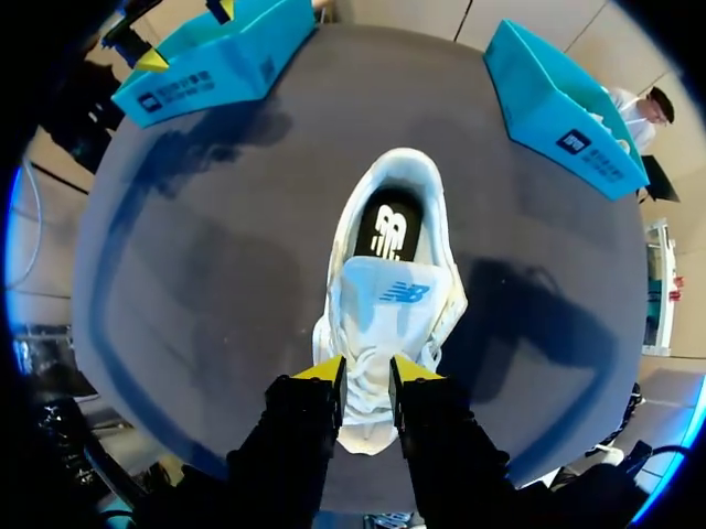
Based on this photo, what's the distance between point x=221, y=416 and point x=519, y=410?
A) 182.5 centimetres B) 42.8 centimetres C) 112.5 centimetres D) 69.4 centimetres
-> B)
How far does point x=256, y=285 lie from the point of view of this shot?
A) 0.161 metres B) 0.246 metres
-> B)
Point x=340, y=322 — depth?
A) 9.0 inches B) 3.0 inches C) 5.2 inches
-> C)
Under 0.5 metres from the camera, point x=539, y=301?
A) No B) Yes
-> B)
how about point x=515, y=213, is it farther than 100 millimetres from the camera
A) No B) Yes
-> B)
